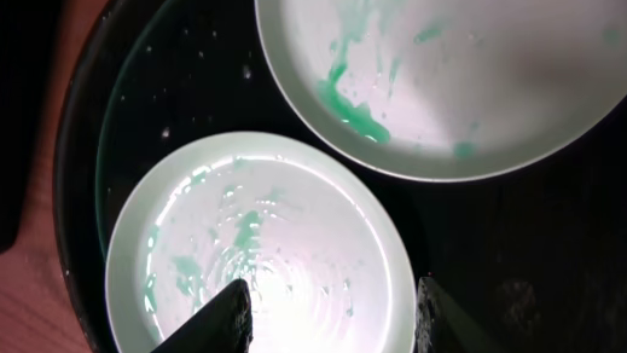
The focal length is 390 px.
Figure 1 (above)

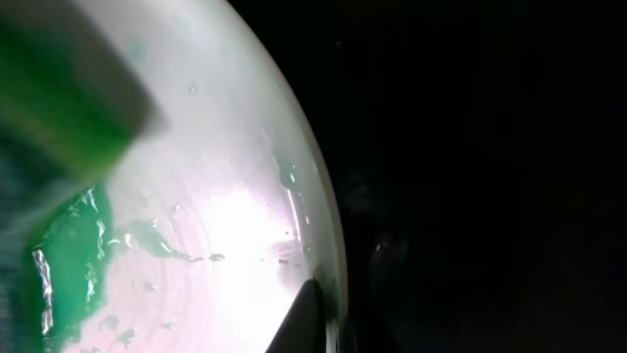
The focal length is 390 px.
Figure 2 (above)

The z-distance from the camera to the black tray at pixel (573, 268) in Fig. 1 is 0.188 meters.
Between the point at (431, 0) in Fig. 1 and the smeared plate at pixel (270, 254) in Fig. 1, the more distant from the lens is the smeared plate at pixel (270, 254) in Fig. 1.
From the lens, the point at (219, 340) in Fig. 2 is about 0.109 meters away.
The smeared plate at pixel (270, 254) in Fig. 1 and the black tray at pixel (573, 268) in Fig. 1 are 0.160 meters apart.
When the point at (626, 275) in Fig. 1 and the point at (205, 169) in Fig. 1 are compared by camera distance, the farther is the point at (205, 169) in Fig. 1.
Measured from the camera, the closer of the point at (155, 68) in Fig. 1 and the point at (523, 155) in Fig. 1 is the point at (523, 155) in Fig. 1.
